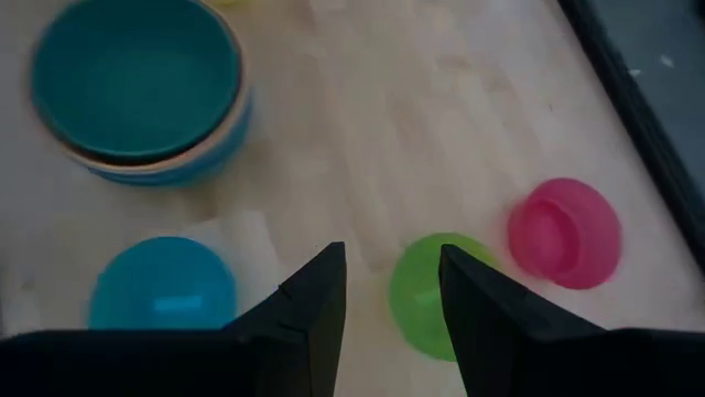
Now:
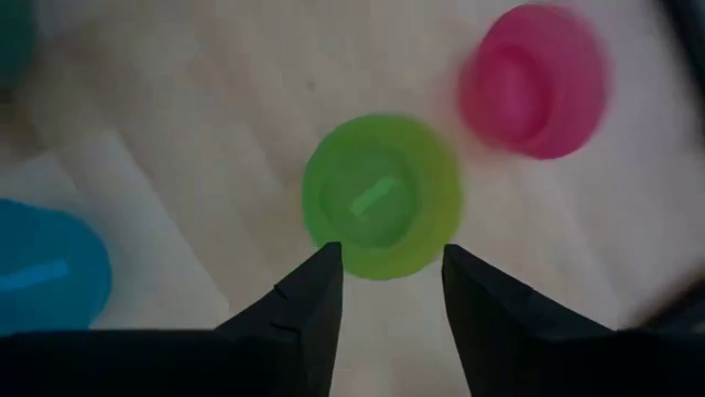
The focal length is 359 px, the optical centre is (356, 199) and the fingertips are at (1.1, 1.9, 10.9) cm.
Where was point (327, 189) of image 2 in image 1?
[401, 283]
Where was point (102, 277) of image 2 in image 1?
[225, 314]
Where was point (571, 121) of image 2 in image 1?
[592, 264]
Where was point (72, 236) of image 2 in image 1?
[214, 279]
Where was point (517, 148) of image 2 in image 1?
[549, 277]
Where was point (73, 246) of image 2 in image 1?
[212, 287]
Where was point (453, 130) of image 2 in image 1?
[500, 255]
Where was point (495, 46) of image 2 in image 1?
[537, 202]
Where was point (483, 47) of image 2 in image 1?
[528, 202]
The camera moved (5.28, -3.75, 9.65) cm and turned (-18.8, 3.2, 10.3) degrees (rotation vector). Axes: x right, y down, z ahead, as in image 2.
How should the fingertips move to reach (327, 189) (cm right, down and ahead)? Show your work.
Match in image 1: (401, 283)
Lens distortion: small
With the camera's turn undone = (401, 283) rotated by (18.8, -3.2, -10.3) degrees = (383, 157)
Disparity in x = 383 - 327 = 56 px
Pixels from centre = 383 - 356 = 27 px
Depth = (focal length * move right - pixels from centre * move ahead) / disparity = (359 * 5.28 - 27 * 9.65) / 56 = (1895.52 - 260.55) / 56 = 1634.97 / 56 = 29.2 cm
Right of the camera = (x - centre x) * depth / focal length = (327 - 356) * 29.2 / 359 = -2.4 cm
Down from the camera = (y - centre y) * depth / focal length = (189 - 199) * 29.2 / 359 = -0.8 cm
From the fingertips = (right, down, depth) - fingertips = (-2.4, -0.8, 29.2) - (1.1, 1.9, 10.9) = (-3.5, -2.7, 18.3) cm
Would closing now pinch that exact spot? no
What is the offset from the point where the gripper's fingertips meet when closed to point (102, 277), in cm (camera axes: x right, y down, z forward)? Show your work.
Match in image 1: (225, 314)
Lens distortion: small
With the camera's turn undone = (225, 314) rotated by (18.8, -3.2, -10.3) degrees = (222, 216)
Disparity in x = 222 - 102 = 120 px
Pixels from centre = 222 - 356 = -134 px
Depth = (focal length * move right - pixels from centre * move ahead) / disparity = (359 * 5.28 - (-134) * 9.65) / 120 = (1895.52 - (-1293.1)) / 120 = 3188.62 / 120 = 26.6 cm
Right of the camera ≈ -19.0 cm
Down from the camera ≈ 5.8 cm
From the fingertips = (right, down, depth) - fingertips = (-19.0, 5.8, 26.6) - (1.1, 1.9, 10.9) = (-20.1, 3.9, 15.7) cm
Would closing now pinch that exact spot? no
